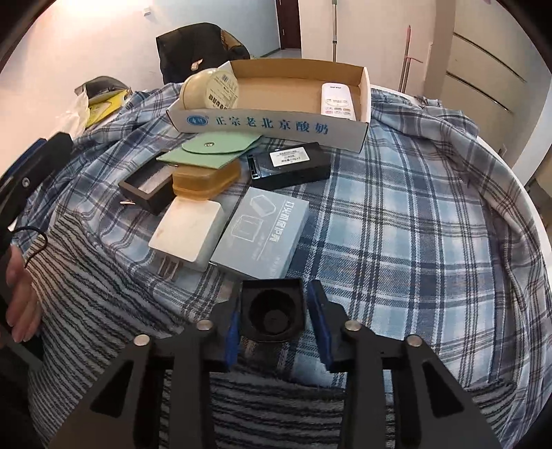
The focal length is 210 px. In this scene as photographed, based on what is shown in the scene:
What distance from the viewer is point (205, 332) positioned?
0.066m

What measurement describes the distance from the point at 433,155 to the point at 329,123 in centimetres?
14.2

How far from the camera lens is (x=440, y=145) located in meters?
0.181

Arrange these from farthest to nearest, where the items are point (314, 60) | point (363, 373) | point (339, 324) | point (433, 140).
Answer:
point (314, 60) → point (433, 140) → point (339, 324) → point (363, 373)

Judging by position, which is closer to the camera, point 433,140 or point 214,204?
point 214,204

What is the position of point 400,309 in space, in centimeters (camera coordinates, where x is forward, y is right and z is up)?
(11.8, 8.5, -5.3)

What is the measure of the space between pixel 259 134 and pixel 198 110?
81 millimetres

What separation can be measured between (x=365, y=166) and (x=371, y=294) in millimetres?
122

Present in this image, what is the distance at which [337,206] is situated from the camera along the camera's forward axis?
165 millimetres

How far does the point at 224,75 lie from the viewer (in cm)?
20.2

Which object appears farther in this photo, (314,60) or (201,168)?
(314,60)

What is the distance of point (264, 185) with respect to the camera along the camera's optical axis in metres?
0.172

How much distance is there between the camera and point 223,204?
175mm

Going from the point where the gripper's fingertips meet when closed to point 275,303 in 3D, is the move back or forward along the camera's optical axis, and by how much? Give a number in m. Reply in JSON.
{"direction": "back", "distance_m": 0.023}

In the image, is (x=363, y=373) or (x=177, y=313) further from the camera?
(x=177, y=313)

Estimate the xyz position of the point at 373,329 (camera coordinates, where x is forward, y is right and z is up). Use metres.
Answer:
(0.115, 0.063, -0.063)

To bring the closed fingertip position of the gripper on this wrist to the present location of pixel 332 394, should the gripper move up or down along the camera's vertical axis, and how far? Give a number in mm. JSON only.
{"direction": "down", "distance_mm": 48}

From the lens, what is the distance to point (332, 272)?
0.138 m

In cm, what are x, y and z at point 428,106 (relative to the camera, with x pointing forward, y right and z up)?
(22.7, 24.3, 19.6)

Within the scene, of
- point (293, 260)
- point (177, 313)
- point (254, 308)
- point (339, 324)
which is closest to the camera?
point (339, 324)

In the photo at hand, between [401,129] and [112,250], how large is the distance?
0.350m

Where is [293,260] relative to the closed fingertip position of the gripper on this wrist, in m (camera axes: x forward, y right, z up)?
(0.016, 0.012, 0.016)

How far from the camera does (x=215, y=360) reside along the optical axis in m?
0.057

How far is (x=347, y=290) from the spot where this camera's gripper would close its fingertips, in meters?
0.047

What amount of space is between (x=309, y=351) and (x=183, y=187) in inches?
5.71

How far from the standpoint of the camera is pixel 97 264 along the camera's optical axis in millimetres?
130

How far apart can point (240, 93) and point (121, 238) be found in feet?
0.898
